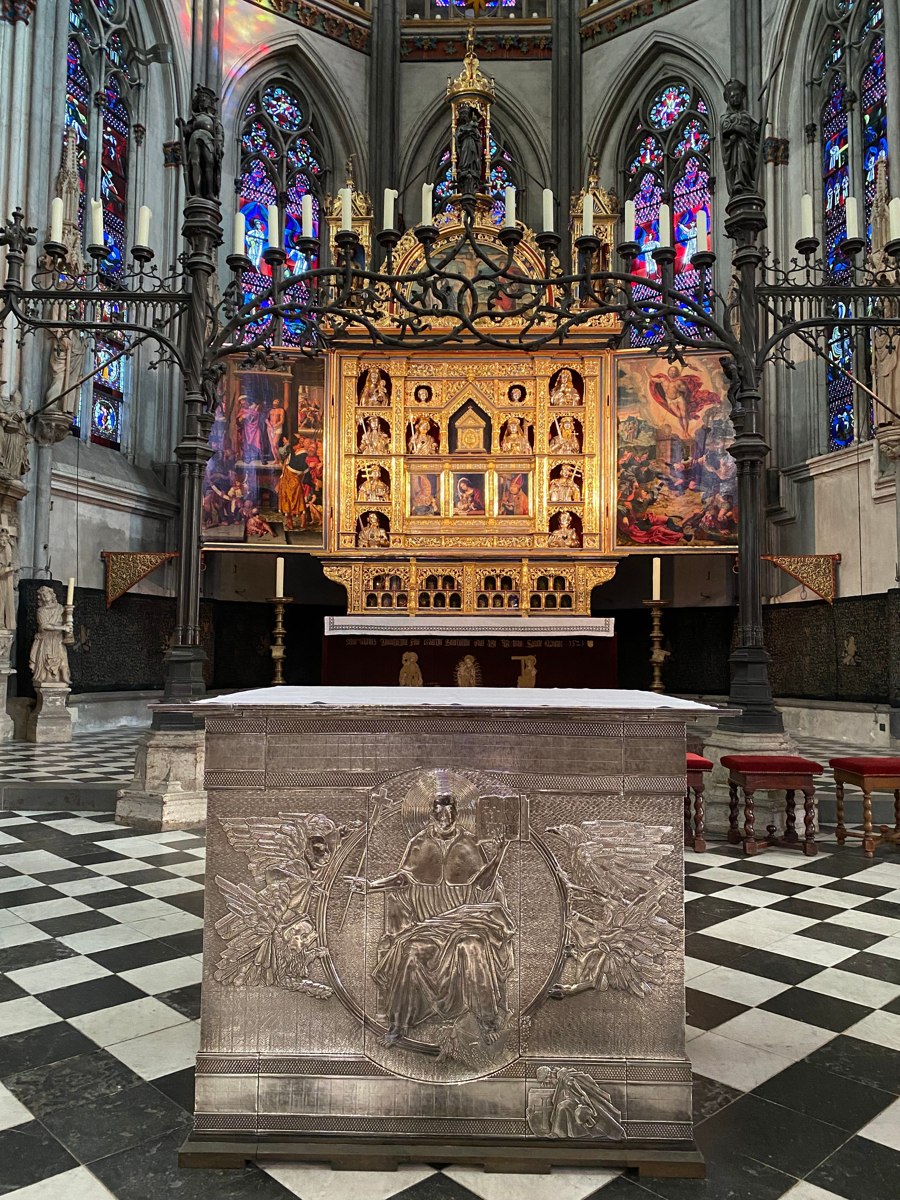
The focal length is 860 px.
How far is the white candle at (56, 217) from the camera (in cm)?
569.9
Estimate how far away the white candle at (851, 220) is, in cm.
538.3
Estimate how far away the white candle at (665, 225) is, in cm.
548.0
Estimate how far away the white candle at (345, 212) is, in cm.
644.9
